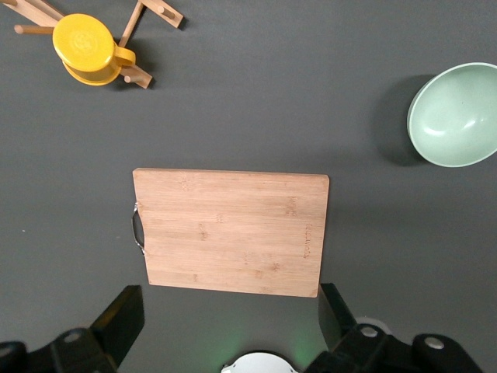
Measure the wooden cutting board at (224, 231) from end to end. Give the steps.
Real size ≈ 32.4 cm
Edges: (143, 228), (323, 236)
Size in pixels = √((323 - 143)² + (236 - 228)²) = 180 px
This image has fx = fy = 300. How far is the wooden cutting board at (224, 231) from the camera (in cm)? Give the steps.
Distance = focal length · real size / size in pixels = 300 · 32.4 / 180 = 54.0 cm
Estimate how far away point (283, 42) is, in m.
0.430
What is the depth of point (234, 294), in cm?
59.2
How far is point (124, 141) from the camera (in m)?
0.508
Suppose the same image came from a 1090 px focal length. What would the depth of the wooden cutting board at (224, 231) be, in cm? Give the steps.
Distance = focal length · real size / size in pixels = 1090 · 32.4 / 180 = 196.2 cm
